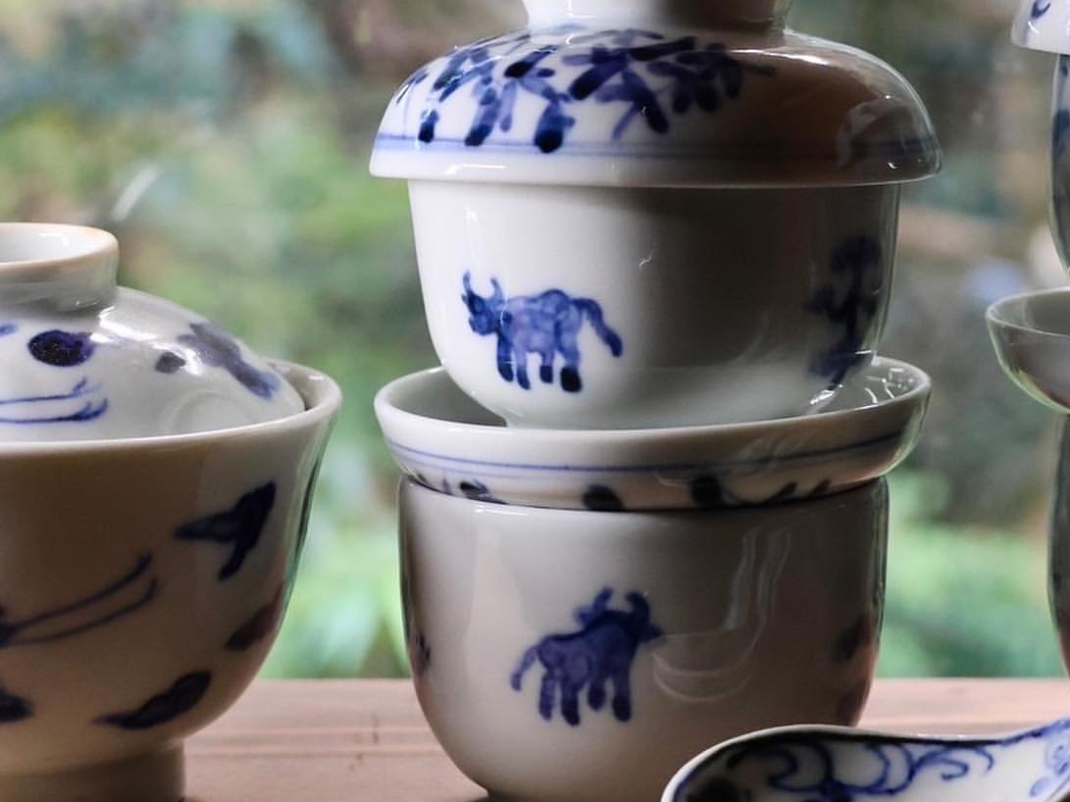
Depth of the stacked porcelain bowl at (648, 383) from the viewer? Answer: 49.0 centimeters.
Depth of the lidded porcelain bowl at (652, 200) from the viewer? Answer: 47.9 centimeters.
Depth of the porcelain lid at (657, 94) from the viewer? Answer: 47.6 centimeters.
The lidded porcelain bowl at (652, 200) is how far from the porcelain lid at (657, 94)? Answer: 1.6 centimeters.
